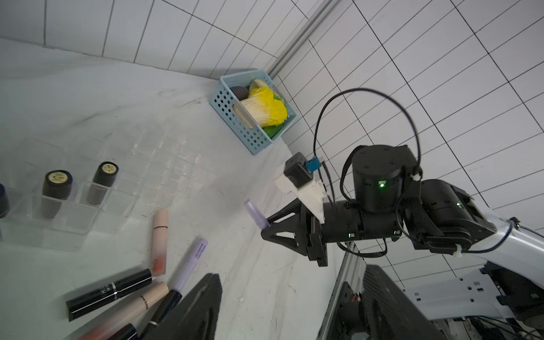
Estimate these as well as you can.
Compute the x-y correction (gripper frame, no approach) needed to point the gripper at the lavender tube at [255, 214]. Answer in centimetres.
4.1 to the left, 10.9 down
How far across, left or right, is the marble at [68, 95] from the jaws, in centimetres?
33.5 to the left
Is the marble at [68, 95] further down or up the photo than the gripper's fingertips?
up
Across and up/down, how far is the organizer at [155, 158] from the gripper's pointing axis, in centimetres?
23.2 to the left, 5.3 down
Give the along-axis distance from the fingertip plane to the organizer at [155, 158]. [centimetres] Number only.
26.3
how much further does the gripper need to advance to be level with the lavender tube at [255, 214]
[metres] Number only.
0.182
